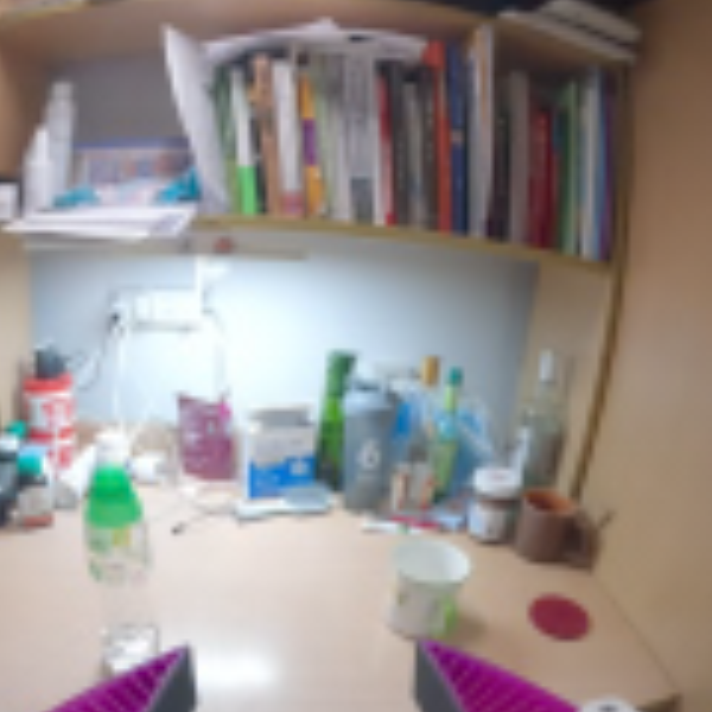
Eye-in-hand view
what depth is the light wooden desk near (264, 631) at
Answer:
Approximately 533 mm
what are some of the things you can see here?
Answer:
books, bottles, cups, a jar, a box
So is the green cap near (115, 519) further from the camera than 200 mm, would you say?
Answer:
Yes
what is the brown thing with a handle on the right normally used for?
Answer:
holding drinks
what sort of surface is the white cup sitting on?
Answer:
a light wooden desk
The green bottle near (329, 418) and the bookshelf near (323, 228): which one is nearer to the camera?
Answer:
The bookshelf
